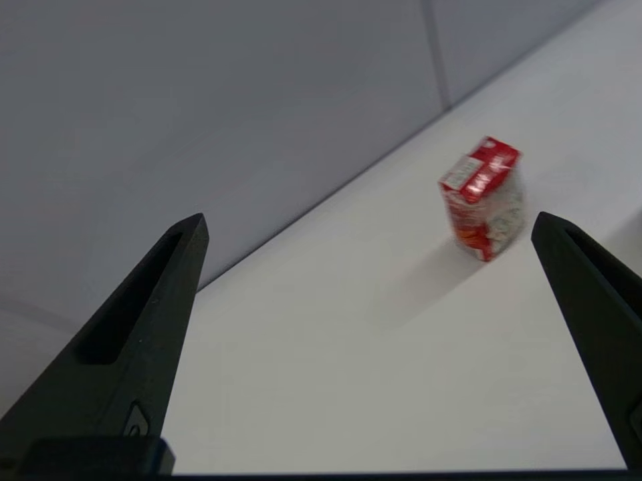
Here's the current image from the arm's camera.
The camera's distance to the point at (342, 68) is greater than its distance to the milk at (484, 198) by 6.8 cm.
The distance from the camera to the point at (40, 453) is 5.8 cm.
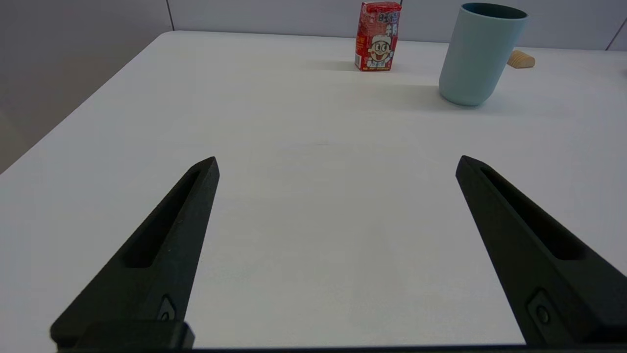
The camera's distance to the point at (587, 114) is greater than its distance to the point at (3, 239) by 18.1 cm.
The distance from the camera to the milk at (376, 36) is 43.5 cm.
